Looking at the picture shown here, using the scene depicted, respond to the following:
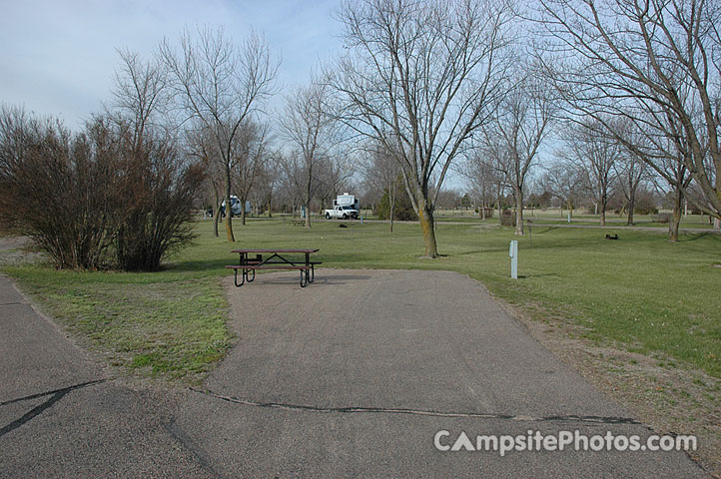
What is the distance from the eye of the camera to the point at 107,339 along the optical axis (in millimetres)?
5836

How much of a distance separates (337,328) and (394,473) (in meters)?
3.72

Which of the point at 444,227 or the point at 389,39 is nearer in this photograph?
the point at 389,39

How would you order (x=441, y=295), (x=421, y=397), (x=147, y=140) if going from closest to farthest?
(x=421, y=397) < (x=441, y=295) < (x=147, y=140)

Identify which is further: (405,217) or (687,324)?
(405,217)

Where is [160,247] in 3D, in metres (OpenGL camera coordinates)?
(-5.72, -0.24, -13.82)

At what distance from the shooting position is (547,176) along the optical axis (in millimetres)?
61125

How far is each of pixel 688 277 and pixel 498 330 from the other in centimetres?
945

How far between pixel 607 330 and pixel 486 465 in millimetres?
4512

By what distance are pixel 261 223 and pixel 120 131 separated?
4347 cm

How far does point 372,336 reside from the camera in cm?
624

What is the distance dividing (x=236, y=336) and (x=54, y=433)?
2856 mm

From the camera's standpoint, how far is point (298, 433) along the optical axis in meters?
3.46

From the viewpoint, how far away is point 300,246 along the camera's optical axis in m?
21.7

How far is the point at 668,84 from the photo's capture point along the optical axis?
12438 millimetres

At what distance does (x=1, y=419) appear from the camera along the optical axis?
11.7 ft

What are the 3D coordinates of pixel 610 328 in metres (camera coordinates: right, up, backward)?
(3.54, -1.26, -6.84)

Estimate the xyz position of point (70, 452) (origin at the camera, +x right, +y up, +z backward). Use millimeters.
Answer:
(-1876, -1379, -3131)

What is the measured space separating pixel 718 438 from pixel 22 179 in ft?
44.5

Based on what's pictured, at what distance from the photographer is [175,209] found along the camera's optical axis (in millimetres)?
13594

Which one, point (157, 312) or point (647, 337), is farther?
point (157, 312)

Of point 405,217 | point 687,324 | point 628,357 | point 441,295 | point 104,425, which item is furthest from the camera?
point 405,217

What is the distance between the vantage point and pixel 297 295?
9.26m
